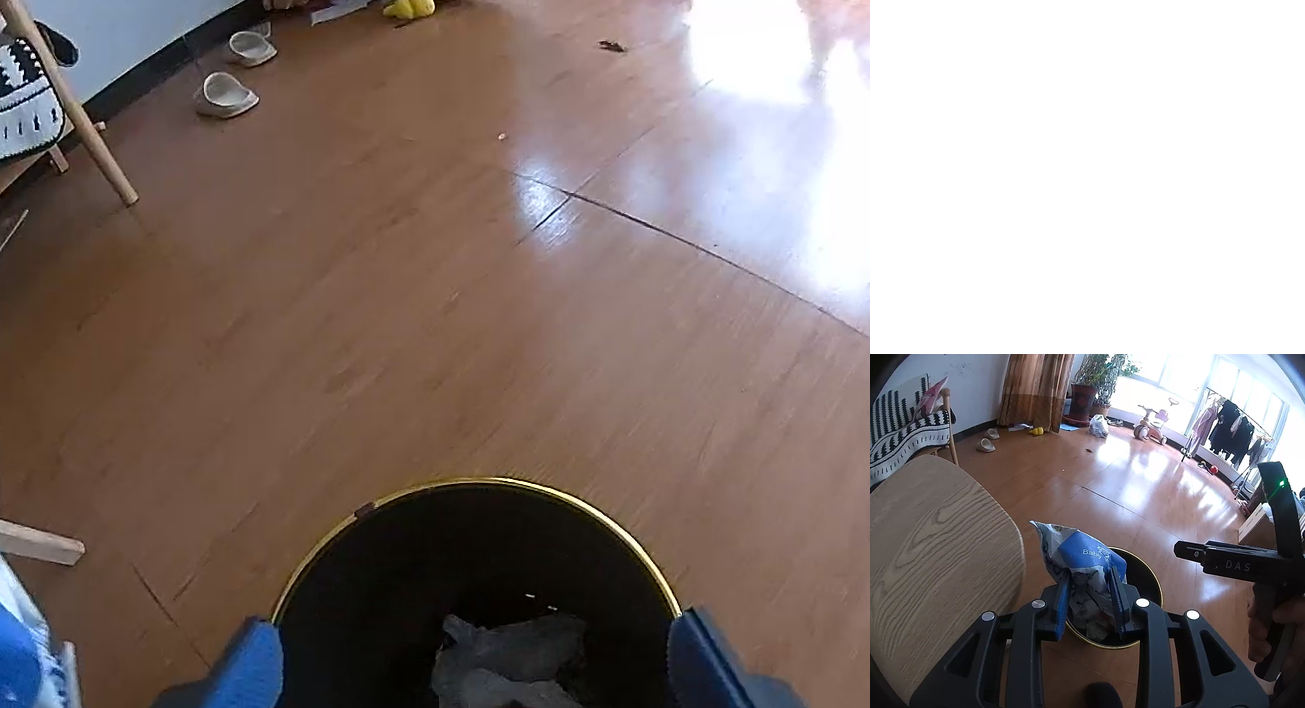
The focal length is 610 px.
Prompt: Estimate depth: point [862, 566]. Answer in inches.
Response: It's 18.5 inches away.

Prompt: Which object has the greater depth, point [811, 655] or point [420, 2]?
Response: That would be point [420, 2].

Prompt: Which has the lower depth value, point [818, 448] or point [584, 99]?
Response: Point [818, 448], by the look of it.

